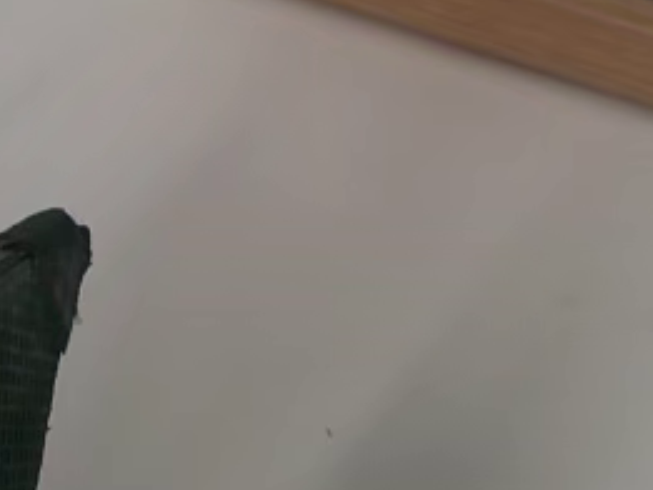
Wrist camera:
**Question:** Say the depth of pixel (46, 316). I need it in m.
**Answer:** Approximately 0.096 m.

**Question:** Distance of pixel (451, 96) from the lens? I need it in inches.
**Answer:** Around 9.1 in.

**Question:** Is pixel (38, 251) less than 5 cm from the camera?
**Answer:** no

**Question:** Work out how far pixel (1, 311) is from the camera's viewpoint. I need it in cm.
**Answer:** The depth is 8.3 cm.

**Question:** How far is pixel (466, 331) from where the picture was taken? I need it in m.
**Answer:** Roughly 0.206 m.

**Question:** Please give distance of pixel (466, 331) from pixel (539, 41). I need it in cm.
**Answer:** 6.7 cm

